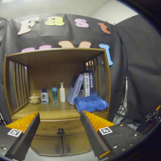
**Question:** Which is further off, the tall white pump bottle near 62,92 or the crumpled blue towel near 90,103?
**Answer:** the tall white pump bottle

**Question:** Estimate the camera's range to the saucer near 31,103.
**Answer:** 512 mm

**Question:** Please tell me the depth of the dark blue cap near 44,90 as seen from the camera.
**Answer:** 567 mm

**Question:** The surface at 81,108 is how far from the camera?
**Answer:** 385 mm

**Question:** If I'm looking through this camera, how far away is the wide wooden drawer near 58,127?
**Answer:** 321 mm

**Question:** Measure how far the countertop near 51,110 and the saucer near 31,103 are from each other.
**Answer:** 219 mm

**Question:** Out of the surface at 55,98 and the countertop near 51,110, which is closer in?
**Answer:** the countertop near 51,110

